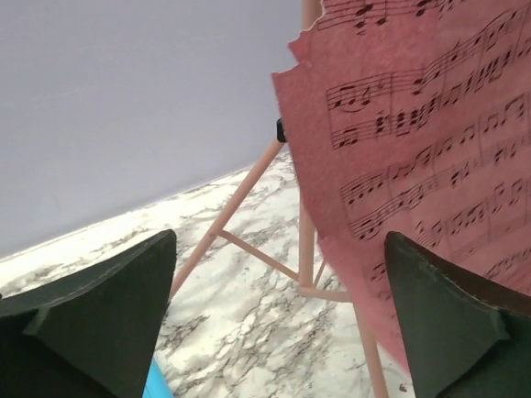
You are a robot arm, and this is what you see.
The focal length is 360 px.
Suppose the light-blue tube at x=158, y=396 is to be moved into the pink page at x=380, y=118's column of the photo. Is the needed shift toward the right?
Yes.

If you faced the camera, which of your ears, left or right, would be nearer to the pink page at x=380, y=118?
Left.

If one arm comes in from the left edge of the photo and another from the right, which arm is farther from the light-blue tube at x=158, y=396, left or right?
Right.

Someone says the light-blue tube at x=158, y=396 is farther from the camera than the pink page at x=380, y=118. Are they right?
Yes.

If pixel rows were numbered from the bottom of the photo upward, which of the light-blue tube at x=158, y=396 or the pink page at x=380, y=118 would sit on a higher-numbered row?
The pink page.

